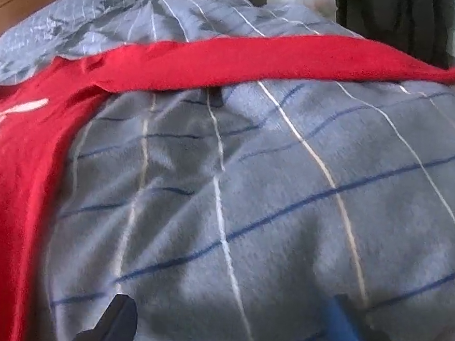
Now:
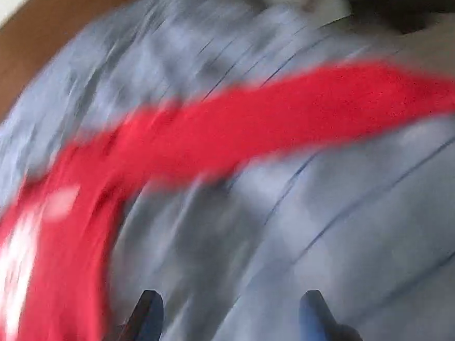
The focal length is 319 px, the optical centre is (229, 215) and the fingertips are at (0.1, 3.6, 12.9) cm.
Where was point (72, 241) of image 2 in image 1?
[32, 129]
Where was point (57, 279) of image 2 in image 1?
[6, 157]
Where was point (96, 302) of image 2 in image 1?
[45, 175]
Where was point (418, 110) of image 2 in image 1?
[410, 74]
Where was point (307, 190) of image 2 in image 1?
[303, 100]
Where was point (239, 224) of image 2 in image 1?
[223, 126]
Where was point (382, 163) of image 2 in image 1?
[375, 97]
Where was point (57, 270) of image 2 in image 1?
[8, 151]
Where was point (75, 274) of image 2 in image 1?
[28, 153]
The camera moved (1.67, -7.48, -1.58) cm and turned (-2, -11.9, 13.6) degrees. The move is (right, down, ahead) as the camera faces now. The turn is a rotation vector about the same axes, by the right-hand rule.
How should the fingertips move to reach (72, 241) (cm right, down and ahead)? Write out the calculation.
Same point in image 1: (32, 129)
Lens distortion: too large to triangulate
Depth by eye ~ 29.1 cm
Right of the camera ~ -15.8 cm
Down from the camera ~ 2.5 cm
From the fingertips = (right, down, depth) - fingertips = (-15.8, 2.5, 29.1) - (0.1, 3.6, 12.9) = (-15.9, -1.1, 16.2) cm
Between the fingers? no
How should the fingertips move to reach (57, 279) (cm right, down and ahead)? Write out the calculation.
Same point in image 1: (6, 157)
Lens distortion: too large to triangulate
Depth by eye ~ 26.1 cm
Right of the camera ~ -15.9 cm
Down from the camera ~ 5.9 cm
From the fingertips = (right, down, depth) - fingertips = (-15.9, 5.9, 26.1) - (0.1, 3.6, 12.9) = (-16.0, 2.3, 13.2) cm
Between the fingers? no
